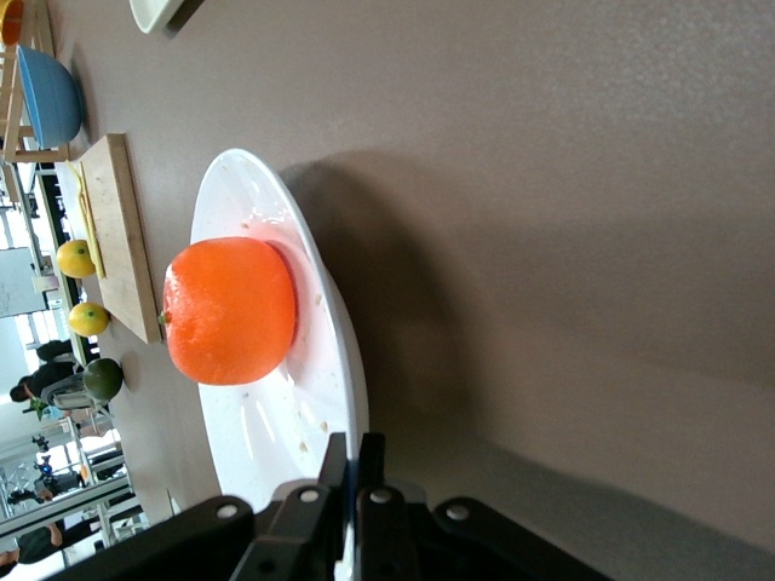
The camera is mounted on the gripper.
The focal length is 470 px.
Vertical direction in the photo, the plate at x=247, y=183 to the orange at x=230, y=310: down.
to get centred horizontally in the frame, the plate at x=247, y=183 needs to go right.
